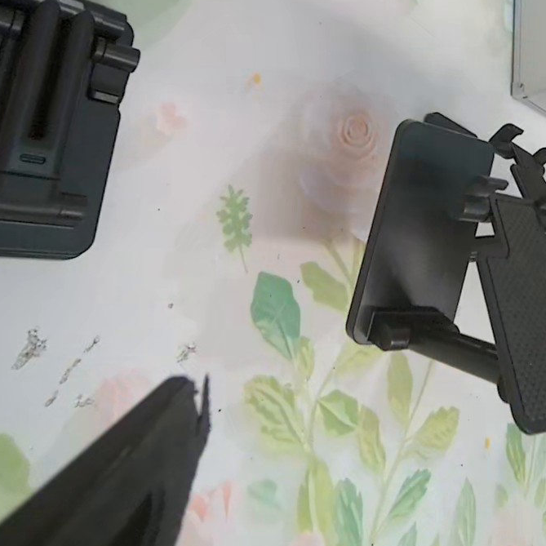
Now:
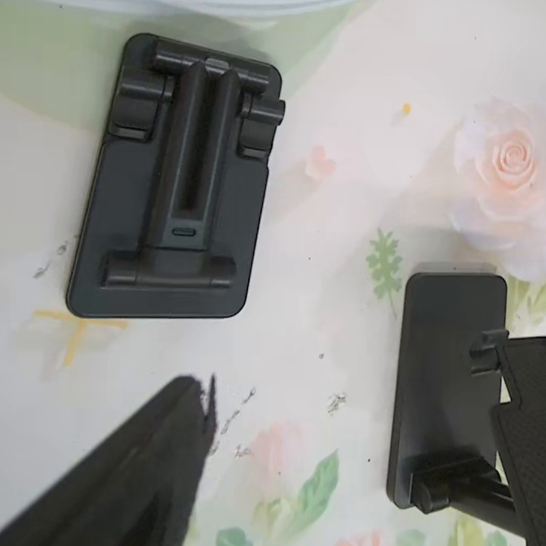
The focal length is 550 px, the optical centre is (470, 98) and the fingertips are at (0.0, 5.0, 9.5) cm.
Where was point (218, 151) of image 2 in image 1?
[70, 88]
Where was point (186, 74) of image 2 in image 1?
[37, 10]
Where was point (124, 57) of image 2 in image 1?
out of view
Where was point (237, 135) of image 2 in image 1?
[89, 77]
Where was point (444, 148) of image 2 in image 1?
[292, 117]
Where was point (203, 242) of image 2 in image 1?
[53, 172]
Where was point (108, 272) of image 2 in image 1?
out of view
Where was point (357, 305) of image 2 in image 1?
[208, 257]
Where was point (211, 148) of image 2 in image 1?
[63, 83]
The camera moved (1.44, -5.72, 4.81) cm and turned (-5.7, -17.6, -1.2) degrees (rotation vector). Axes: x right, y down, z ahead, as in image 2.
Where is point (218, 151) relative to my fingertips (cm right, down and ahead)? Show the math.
Match in image 1: (70, 88)
Lens distortion: small
Corrected for the turn = (70, 88) rotated by (5.7, 17.6, 1.2) degrees = (286, 33)
Shift in y = 33 - 151 = -118 px
Pixels from centre = 33 - 98 = -65 px
Depth = (focal length * move down - pixels from centre * move ahead) / shift = (550 * (-5.72) - (-65) * 4.81) / (-118) = (-3146 - (-312.65)) / (-118) = -2833.35 / (-118) = 24.0 cm
Right of the camera = (x - centre x) * depth / focal length = (218 - 470) * 24.0 / 550 = -11.0 cm
Down from the camera = (y - centre y) * depth / focal length = (151 - 98) * 24.0 / 550 = 2.3 cm
From the fingertips = (right, down, depth) - fingertips = (-11.0, 2.3, 24.0) - (0.0, 5.0, 9.5) = (-11.0, -2.7, 14.5) cm
If I closed now, would that point be between the fingertips? no
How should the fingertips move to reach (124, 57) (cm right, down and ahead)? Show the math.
Match in image 1: out of view, so can't triangulate
Depth ~ 24.1 cm
Right of the camera = (x - centre x) * depth / focal length = (124 - 470) * 24.1 / 550 = -15.2 cm
Down from the camera = (y - centre y) * depth / focal length = (57 - 98) * 24.1 / 550 = -1.8 cm
From the fingertips = (right, down, depth) - fingertips = (-15.2, -1.8, 24.1) - (0.0, 5.0, 9.5) = (-15.2, -6.8, 14.6) cm
If I closed now, would that point be between the fingertips? no
